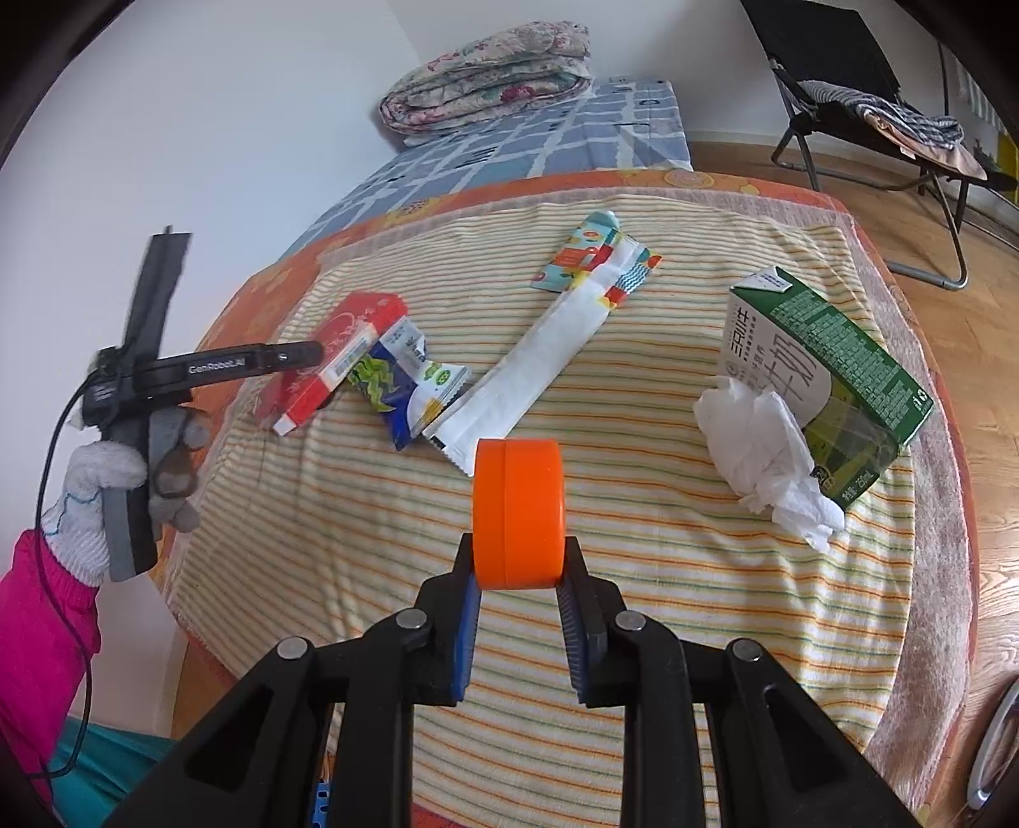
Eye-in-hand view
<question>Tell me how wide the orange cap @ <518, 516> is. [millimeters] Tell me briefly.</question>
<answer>The breadth of the orange cap @ <518, 516> is about 23 millimeters.</answer>
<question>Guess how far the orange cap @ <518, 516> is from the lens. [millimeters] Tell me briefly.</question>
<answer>The distance from the camera to the orange cap @ <518, 516> is 96 millimeters.</answer>
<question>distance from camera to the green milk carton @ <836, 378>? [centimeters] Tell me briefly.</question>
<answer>The camera sees the green milk carton @ <836, 378> at a depth of 11.2 centimeters.</answer>
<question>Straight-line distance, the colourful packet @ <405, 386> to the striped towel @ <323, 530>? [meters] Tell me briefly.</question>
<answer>Taking depth into account, the colourful packet @ <405, 386> and the striped towel @ <323, 530> are 0.107 meters apart.</answer>
